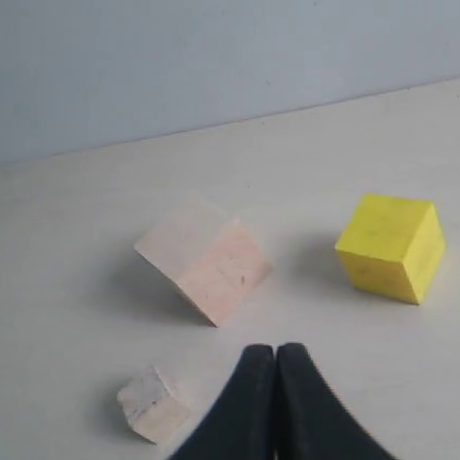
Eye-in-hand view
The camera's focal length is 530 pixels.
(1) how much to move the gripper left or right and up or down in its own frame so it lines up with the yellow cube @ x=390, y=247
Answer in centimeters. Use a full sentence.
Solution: The alignment correction needed for the yellow cube @ x=390, y=247 in the tool frame is 9.5 cm to the right and 7.5 cm down.
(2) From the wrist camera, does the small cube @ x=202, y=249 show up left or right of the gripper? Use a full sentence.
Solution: To center on the small cube @ x=202, y=249, the arm must translate left.
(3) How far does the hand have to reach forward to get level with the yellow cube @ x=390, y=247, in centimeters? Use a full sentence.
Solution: Projected onto the approach axis, the distance from the fingertips to the yellow cube @ x=390, y=247 comes to 27.5 cm.
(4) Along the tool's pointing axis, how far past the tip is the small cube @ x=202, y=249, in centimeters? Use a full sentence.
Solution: Looking down the gripper's axis, the fingertips are behind the small cube @ x=202, y=249 by 32.8 cm.
